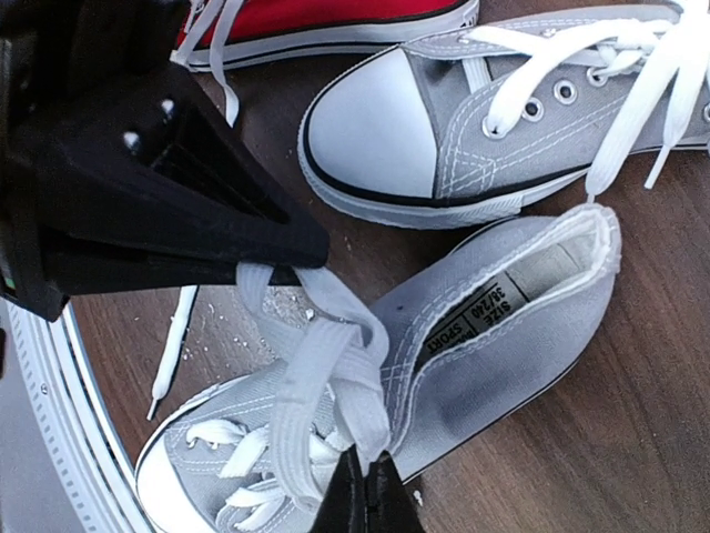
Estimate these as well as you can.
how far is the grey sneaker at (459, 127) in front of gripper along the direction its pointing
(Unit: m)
0.068 metres

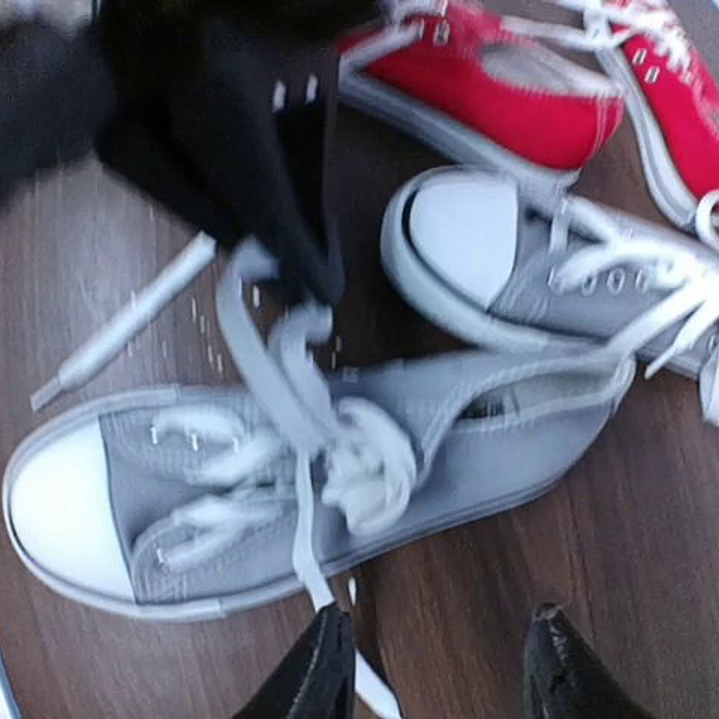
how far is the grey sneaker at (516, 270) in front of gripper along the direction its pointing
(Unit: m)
0.148 metres

